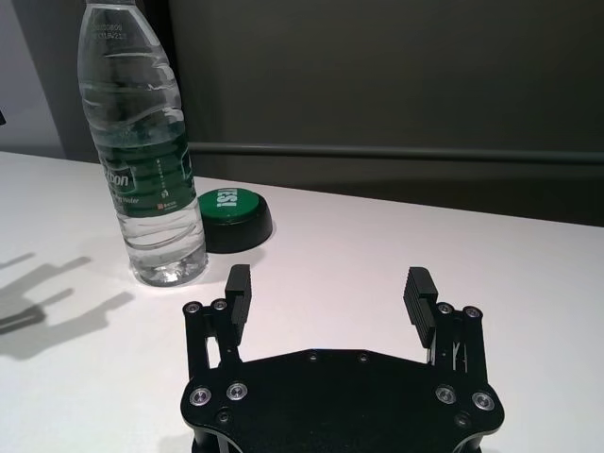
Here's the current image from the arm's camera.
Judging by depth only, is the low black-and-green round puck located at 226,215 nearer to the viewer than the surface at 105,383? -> no
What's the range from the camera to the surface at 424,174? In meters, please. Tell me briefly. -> Looks like 0.906 meters.
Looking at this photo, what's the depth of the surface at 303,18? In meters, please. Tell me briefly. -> About 0.766 meters.
